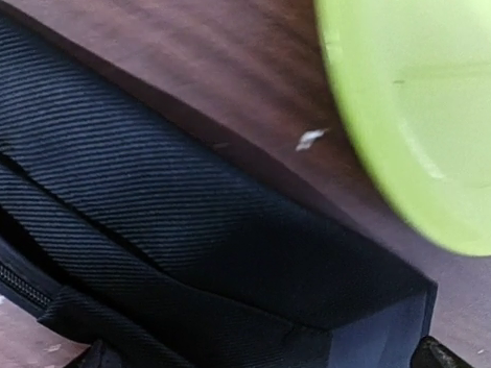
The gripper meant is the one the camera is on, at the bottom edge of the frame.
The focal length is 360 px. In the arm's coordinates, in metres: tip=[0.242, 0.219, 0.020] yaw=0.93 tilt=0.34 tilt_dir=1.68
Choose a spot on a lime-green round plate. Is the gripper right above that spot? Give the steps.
Lime-green round plate: at (456, 26)
Going straight down, the gripper lands at: (259, 350)
Offset right in the picture ≈ 0.069 m
Offset up in the picture ≈ 0.099 m
Picture right, in the arm's axes = (cos(yaw), sin(yaw)) = (cos(0.93), sin(0.93)) = (0.598, 0.802)
Picture up, in the arm's axes = (-sin(yaw), cos(yaw)) = (-0.802, 0.598)
Move = offset right × picture right + offset up × picture up = 0.069 × (0.598, 0.802) + 0.099 × (-0.802, 0.598) = (-0.038, 0.115) m
Goal = tip + move = (0.242, 0.219) + (-0.038, 0.115) = (0.204, 0.334) m
Length of the move = √((-0.038)² + 0.115²) = 0.121 m
Lined up (within 0.02 m)? 0.121 ≥ 0.02, so no
